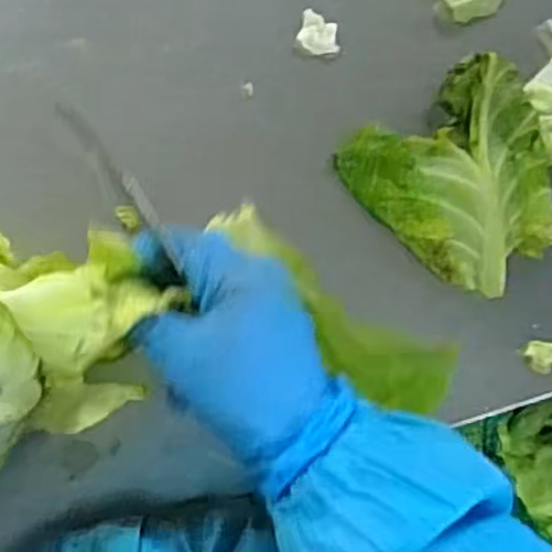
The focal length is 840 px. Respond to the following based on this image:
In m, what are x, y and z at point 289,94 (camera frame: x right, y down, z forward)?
(0.007, -0.100, 0.460)

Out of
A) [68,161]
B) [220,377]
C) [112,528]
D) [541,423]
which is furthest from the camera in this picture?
[541,423]

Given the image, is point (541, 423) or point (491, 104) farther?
point (541, 423)

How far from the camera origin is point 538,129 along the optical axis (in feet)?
1.49

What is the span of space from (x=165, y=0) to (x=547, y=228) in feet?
0.78

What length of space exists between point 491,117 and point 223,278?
0.620 feet

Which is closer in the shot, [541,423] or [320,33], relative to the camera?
[320,33]

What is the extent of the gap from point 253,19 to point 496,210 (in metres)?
0.17

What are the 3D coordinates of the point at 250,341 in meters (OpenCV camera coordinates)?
(-0.011, 0.027, 0.349)

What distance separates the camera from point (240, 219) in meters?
0.41

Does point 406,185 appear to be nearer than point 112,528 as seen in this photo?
No

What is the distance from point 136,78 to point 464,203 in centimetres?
18.7

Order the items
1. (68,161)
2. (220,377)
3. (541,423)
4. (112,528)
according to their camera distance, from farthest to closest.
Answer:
1. (541,423)
2. (68,161)
3. (112,528)
4. (220,377)

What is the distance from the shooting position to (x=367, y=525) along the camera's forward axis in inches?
12.95

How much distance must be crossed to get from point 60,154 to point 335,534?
0.793 ft

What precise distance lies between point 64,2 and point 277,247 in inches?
6.98

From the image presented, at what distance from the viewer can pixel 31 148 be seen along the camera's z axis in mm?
442

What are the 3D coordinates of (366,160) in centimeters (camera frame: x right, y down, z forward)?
(4.8, -6.2, 45.1)

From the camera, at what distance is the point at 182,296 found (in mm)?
361

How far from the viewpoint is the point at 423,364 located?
0.42 m

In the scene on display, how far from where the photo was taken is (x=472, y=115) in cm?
44.8

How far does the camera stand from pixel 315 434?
1.127 feet

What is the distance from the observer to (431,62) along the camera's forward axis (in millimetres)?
468
